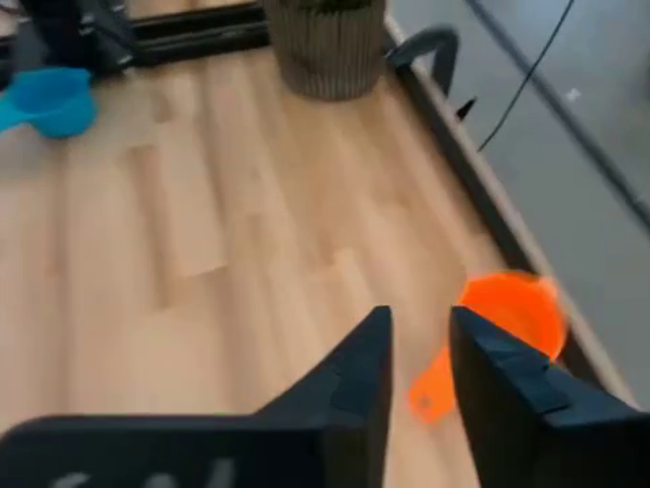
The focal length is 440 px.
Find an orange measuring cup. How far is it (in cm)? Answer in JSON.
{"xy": [509, 297], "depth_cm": 36.6}
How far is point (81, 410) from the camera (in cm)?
33.6
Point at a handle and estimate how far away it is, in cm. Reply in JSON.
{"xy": [0, 115], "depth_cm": 43.1}
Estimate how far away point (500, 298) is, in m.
0.367
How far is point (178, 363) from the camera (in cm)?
36.0
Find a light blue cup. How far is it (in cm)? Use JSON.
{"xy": [45, 99], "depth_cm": 45.8}
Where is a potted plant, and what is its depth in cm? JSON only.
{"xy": [325, 31], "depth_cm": 44.8}
